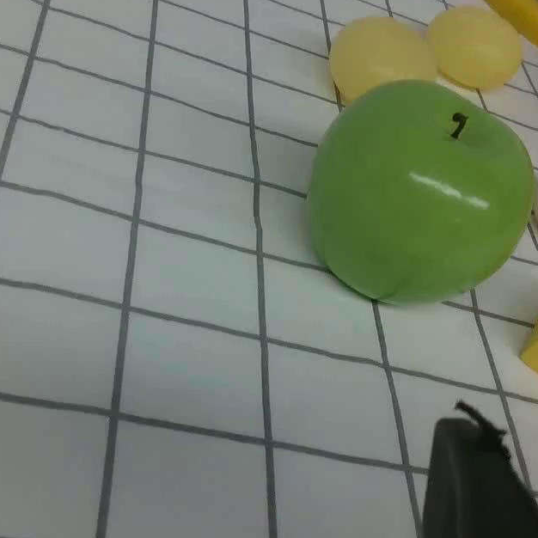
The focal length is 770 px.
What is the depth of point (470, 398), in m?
0.281
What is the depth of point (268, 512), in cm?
22.1
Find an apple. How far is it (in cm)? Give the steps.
Location: (421, 188)
Edge pixels: (319, 142), (511, 252)
Size in pixels = sqrt((511 - 319)^2 + (252 - 142)^2) = 221 px
Real size: about 7.6 cm
Distance from the camera = focal length * real size / size in pixels = 770 * 7.6 / 221 = 26.5 cm
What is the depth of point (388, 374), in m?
0.273
